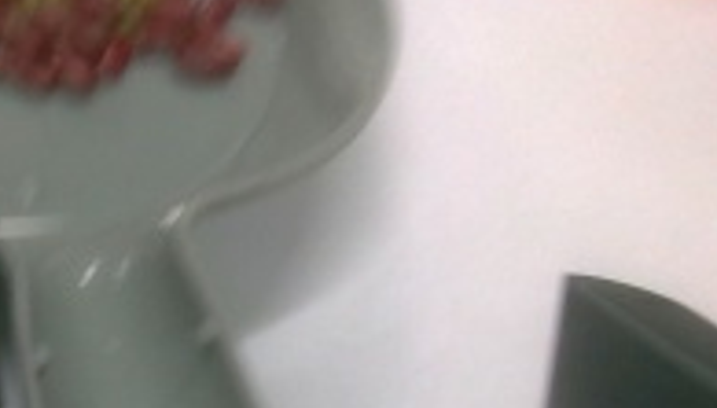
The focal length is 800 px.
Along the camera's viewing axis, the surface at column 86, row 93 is 15.9cm out.
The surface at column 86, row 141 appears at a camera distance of 15.1cm.
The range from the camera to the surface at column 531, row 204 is 20.4cm.
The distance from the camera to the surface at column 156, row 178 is 15.0cm.
